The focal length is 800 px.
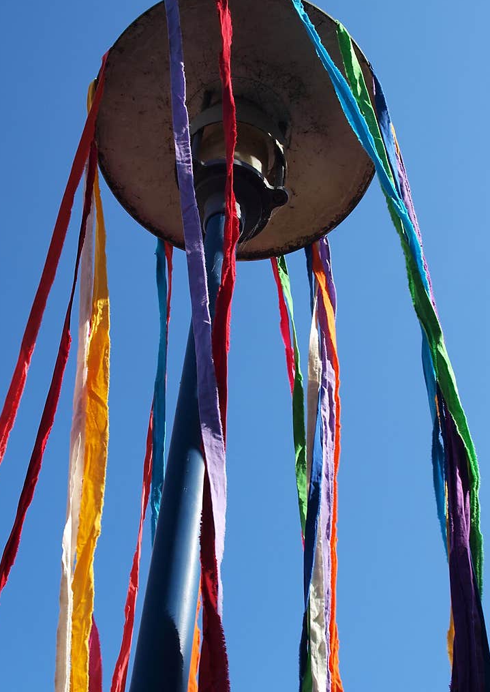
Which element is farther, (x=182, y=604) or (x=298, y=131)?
(x=298, y=131)

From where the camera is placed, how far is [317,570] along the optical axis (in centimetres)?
305

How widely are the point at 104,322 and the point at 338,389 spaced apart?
1.20 meters

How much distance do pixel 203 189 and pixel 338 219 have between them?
1.30 meters

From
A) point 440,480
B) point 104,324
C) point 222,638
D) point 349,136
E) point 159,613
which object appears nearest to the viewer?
point 222,638

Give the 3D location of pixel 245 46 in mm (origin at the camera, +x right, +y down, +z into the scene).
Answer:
(4, -1557, 4202)

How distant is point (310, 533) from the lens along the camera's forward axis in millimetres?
3071

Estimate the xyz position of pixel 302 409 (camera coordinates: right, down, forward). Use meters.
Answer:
(0.30, 0.33, 4.18)

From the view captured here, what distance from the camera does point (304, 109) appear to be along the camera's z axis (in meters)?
4.41

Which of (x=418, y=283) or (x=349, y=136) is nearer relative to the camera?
(x=418, y=283)

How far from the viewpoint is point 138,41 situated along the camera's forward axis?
4180 millimetres

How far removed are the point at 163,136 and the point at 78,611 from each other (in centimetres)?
272

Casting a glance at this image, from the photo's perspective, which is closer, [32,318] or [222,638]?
[222,638]

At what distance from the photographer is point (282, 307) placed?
4850 millimetres

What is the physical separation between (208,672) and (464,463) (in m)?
1.29

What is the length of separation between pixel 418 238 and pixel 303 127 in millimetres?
1515

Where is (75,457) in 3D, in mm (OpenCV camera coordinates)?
(-693, 456, 3282)

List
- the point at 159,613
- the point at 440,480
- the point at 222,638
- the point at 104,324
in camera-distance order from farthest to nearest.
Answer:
1. the point at 104,324
2. the point at 440,480
3. the point at 159,613
4. the point at 222,638

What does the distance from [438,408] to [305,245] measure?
2.00 meters

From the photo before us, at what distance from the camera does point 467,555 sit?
241 centimetres

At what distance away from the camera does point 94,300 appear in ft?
12.6

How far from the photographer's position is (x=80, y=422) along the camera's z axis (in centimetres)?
340

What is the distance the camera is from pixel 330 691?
2929 millimetres
